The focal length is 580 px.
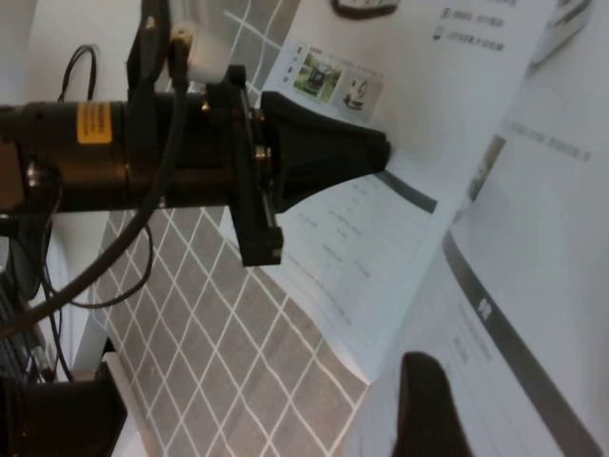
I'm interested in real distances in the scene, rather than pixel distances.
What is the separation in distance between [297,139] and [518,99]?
108 mm

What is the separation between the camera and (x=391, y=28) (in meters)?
0.35

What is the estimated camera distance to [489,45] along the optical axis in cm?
29.4

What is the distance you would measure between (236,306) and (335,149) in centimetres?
19.0

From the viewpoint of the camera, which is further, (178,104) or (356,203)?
(356,203)

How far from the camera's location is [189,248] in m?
0.53

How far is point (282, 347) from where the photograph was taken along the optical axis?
411 millimetres

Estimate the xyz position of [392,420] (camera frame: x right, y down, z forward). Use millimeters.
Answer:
(51, 101, 327)

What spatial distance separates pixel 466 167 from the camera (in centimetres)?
29.3

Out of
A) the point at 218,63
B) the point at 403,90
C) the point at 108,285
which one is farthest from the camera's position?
the point at 108,285

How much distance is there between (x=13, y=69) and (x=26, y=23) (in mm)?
114

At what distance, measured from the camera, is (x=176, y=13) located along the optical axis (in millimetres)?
245

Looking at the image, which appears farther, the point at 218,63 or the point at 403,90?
the point at 403,90

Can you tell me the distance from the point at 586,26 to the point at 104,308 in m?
0.58

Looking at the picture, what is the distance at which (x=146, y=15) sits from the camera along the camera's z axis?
252mm

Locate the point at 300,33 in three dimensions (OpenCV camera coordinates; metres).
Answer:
(-0.002, -0.151, 0.422)

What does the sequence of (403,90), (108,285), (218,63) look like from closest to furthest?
(218,63) → (403,90) → (108,285)

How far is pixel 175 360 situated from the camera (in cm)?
53.0

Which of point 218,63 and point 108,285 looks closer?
point 218,63

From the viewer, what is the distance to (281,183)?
1.011 ft

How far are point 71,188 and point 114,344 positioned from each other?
0.40m

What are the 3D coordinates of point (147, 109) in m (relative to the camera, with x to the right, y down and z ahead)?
(-0.072, -0.061, 0.270)

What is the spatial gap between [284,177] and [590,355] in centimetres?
16.6
